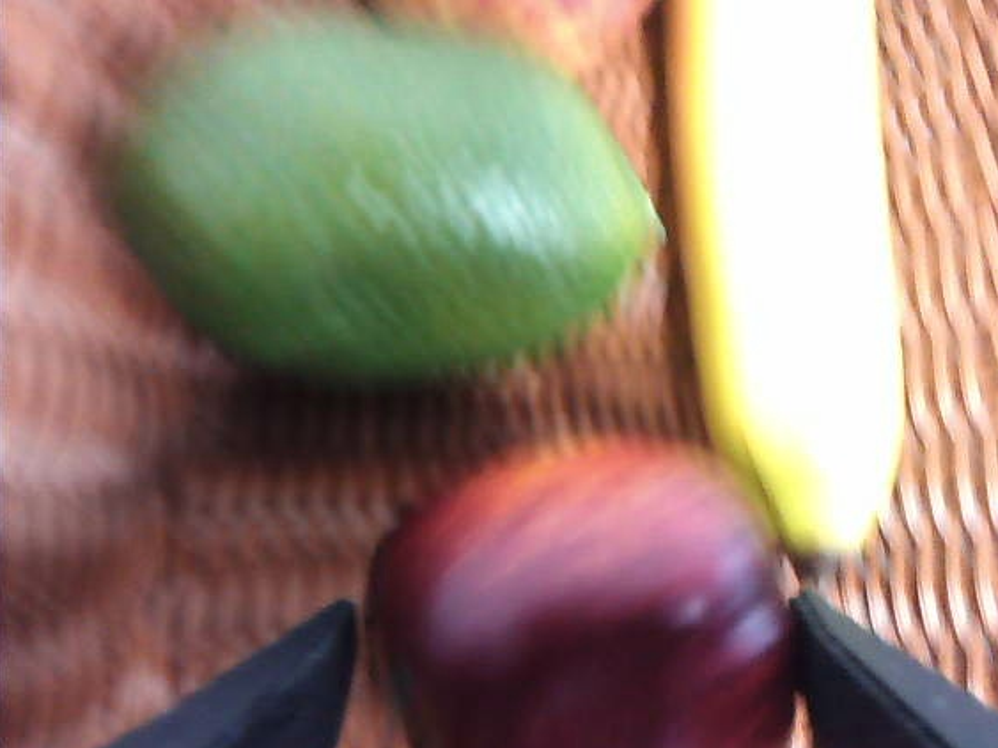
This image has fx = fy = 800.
left or right of the jaws: the banana @ (784, 268)
[A] left
[B] right
Answer: B
Tell me the horizontal and vertical moves to align the end effector with the green fruit @ (380, 213).
[A] 2.8 cm to the right, 5.9 cm up
[B] 2.8 cm to the right, 5.9 cm down
[C] 2.8 cm to the left, 5.9 cm down
[D] 2.8 cm to the left, 5.9 cm up
Answer: D
From fingertips to the plum @ (582, 656), what's the distance?
[A] 4.1 cm
[B] 7.1 cm
[C] 12.2 cm
[D] 2.4 cm
Answer: D
What is the depth gap between the gripper fingertips and the green fruit @ (380, 213), along the approach direction only?
Answer: 1.0 cm.
find the forward offset of the banana @ (784, 268) from the fingertips along the gripper's pointing direction
[A] 1.3 cm
[B] 2.9 cm
[C] 1.9 cm
[D] 4.4 cm
Answer: D
